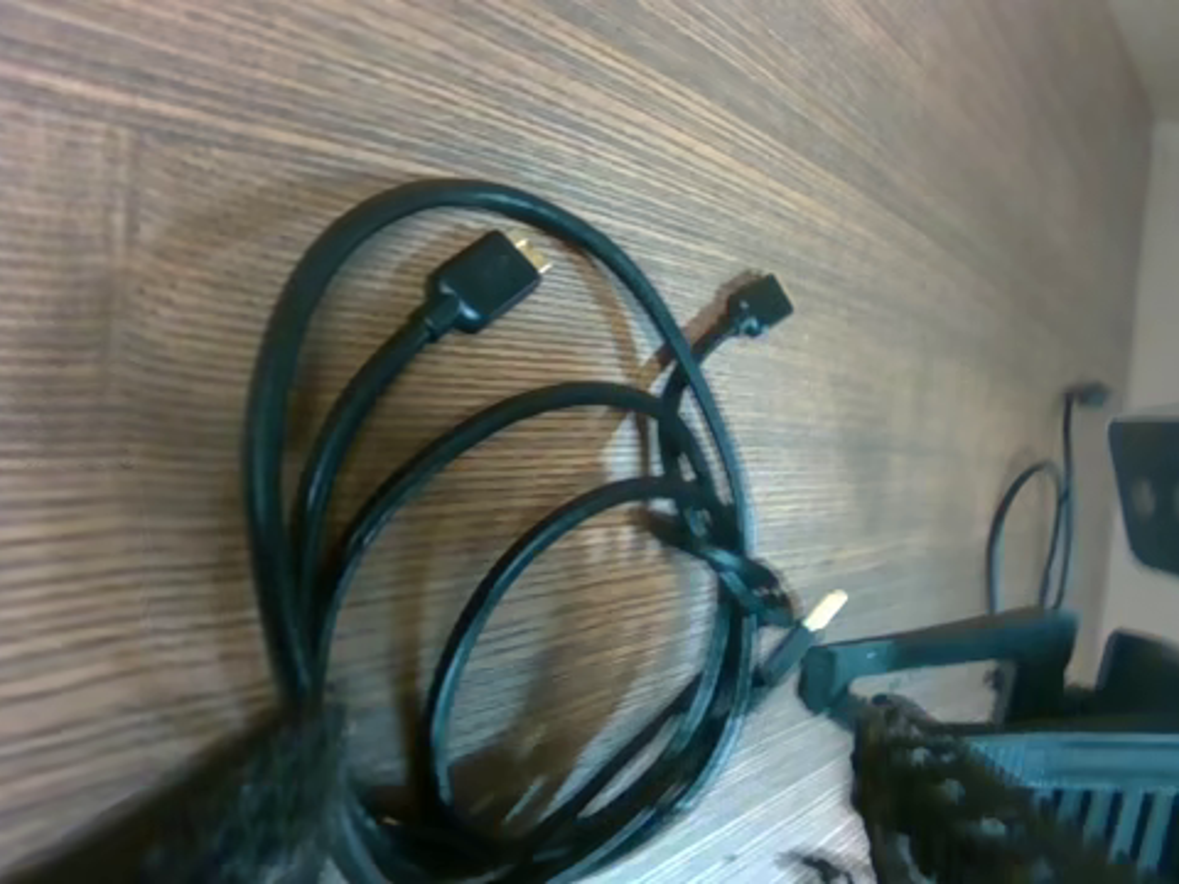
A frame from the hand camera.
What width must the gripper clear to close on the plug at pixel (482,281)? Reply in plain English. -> That'd be about 1.5 centimetres.
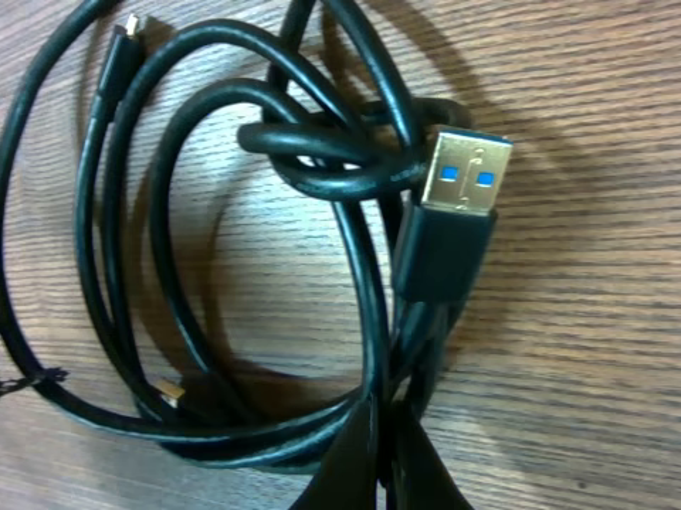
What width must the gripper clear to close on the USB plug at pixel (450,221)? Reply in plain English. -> That'd be about 1.5 centimetres.
